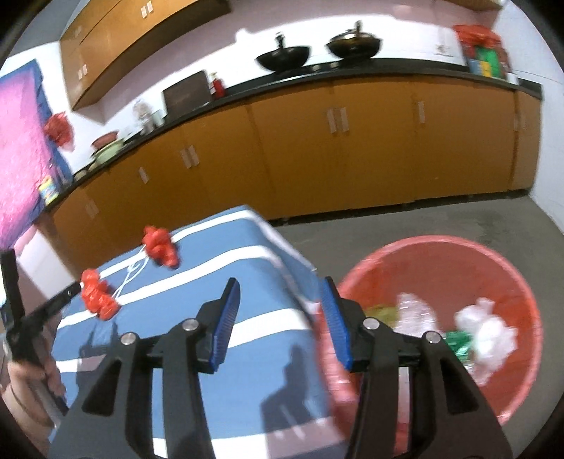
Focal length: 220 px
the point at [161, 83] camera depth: 126.2 cm
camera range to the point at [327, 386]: 15.7 cm
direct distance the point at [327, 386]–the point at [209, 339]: 15.2 cm
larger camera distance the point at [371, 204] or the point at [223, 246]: The point at [371, 204]
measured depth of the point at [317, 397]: 14.7 cm
